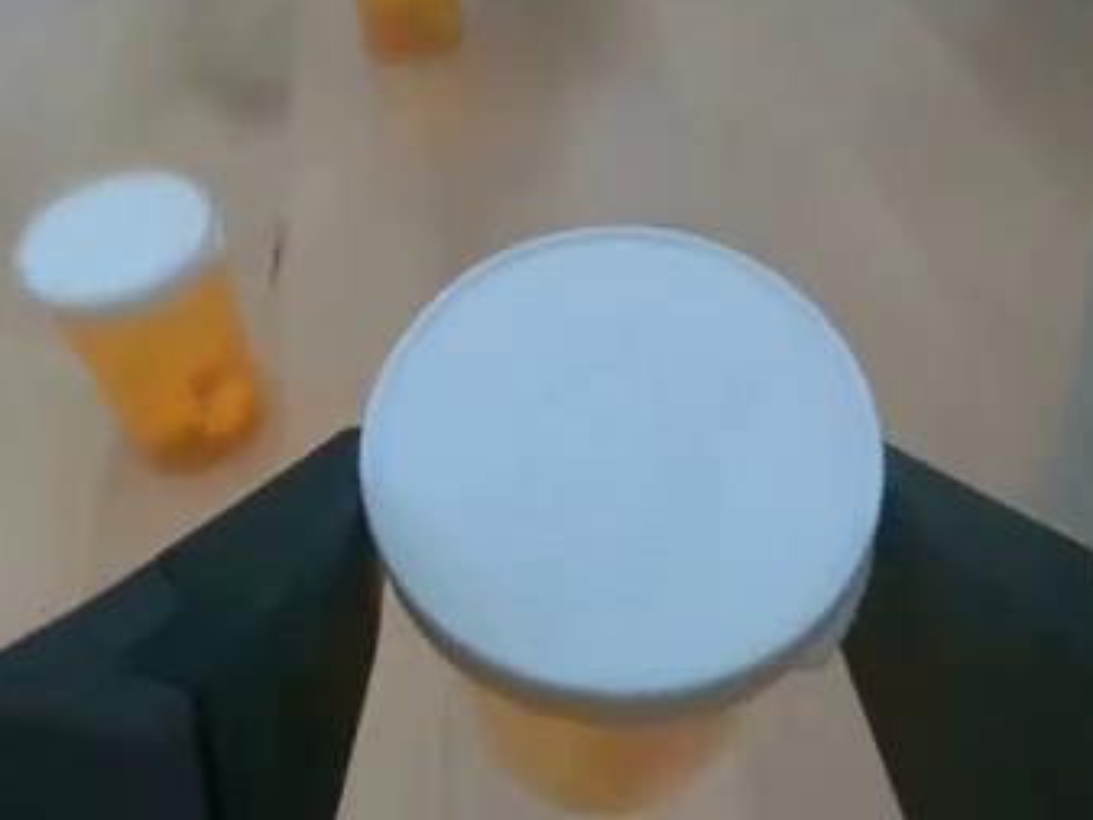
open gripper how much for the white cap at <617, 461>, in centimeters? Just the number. 5
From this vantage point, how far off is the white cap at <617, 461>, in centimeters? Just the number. 9
